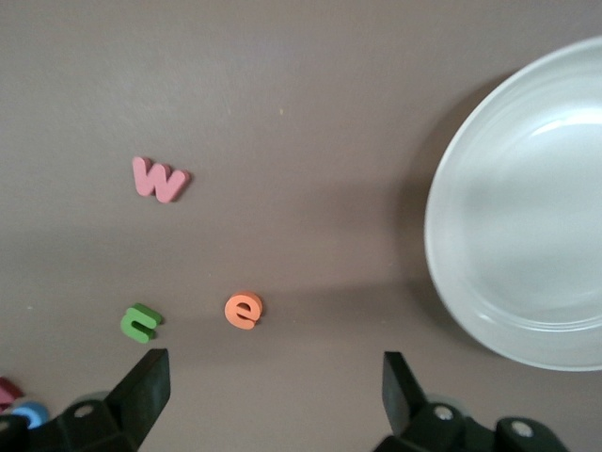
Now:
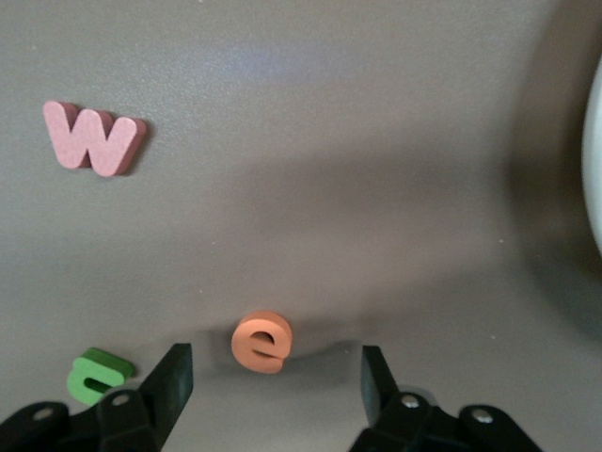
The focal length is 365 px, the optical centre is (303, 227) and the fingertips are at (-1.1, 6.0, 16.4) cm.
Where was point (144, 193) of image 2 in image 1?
[183, 214]
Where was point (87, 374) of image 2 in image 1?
[134, 318]
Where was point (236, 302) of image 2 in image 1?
[230, 283]
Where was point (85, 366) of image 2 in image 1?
[133, 313]
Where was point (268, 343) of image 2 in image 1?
[247, 310]
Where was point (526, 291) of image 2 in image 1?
[401, 295]
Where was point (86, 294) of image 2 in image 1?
[139, 269]
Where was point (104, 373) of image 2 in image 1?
[145, 319]
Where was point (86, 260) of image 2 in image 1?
[142, 249]
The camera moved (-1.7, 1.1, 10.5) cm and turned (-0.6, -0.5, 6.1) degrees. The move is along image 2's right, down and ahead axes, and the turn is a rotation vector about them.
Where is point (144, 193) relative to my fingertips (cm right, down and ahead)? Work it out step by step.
In image 1: (183, 214)
Lens distortion: small
Corrected for the turn = (183, 214) rotated by (0.6, 0.5, -6.1) degrees = (186, 223)
Disparity in x = 186 - 144 = 42 px
Pixels from centre = 186 - 303 = -117 px
Depth = (focal length × move right - pixels from centre × move ahead) / disparity = (365 × (-1.7) - (-117) × 10.5) / 42 = (-620.5 - (-1228.5)) / 42 = 608 / 42 = 14.5 cm
Right of the camera = (x - centre x) × depth / focal length = (144 - 303) × 14.5 / 365 = -6.3 cm
Down from the camera = (y - centre y) × depth / focal length = (193 - 227) × 14.5 / 365 = -1.4 cm
Offset = (right, down, depth) - fingertips = (-6.3, -1.4, 14.5) - (-1.1, 6.0, 16.4) = (-5.2, -7.4, -1.9) cm
Would the fingertips close on that exact spot? no
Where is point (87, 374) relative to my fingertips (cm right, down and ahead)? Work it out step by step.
In image 1: (134, 318)
Lens distortion: small
Corrected for the turn = (134, 318) rotated by (0.6, 0.5, -6.1) degrees = (149, 331)
Disparity in x = 149 - 87 = 62 px
Pixels from centre = 149 - 303 = -154 px
Depth = (focal length × move right - pixels from centre × move ahead) / disparity = (365 × (-1.7) - (-154) × 10.5) / 62 = (-620.5 - (-1617)) / 62 = 996.5 / 62 = 16.1 cm
Right of the camera = (x - centre x) × depth / focal length = (87 - 303) × 16.1 / 365 = -9.5 cm
Down from the camera = (y - centre y) × depth / focal length = (374 - 227) × 16.1 / 365 = 6.5 cm
Offset = (right, down, depth) - fingertips = (-9.5, 6.5, 16.1) - (-1.1, 6.0, 16.4) = (-8.4, 0.5, -0.3) cm
Would the fingertips close on that exact spot? no
